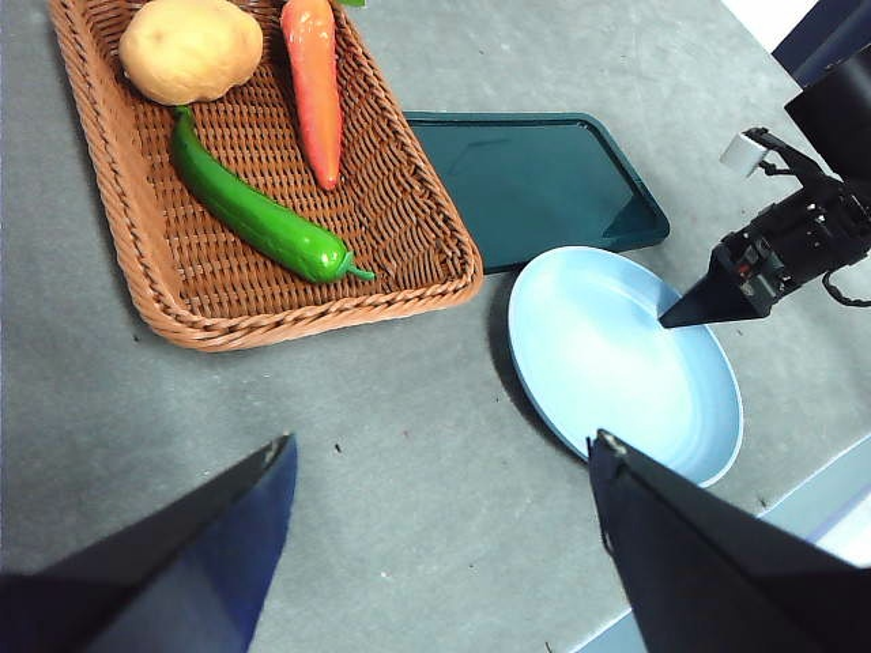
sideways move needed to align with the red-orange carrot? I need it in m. Should be 0.089 m to the left.
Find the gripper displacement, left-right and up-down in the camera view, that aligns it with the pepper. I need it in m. It needs 0.112 m to the left and 0.014 m up.
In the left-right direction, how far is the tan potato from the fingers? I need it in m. About 0.156 m to the left.
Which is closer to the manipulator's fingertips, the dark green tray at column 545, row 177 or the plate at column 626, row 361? The plate — that one's closer.
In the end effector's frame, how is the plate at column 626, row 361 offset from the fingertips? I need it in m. The hand-frame displacement from the fingertips to the plate at column 626, row 361 is 0.136 m to the right, 0.114 m down and 0.310 m forward.
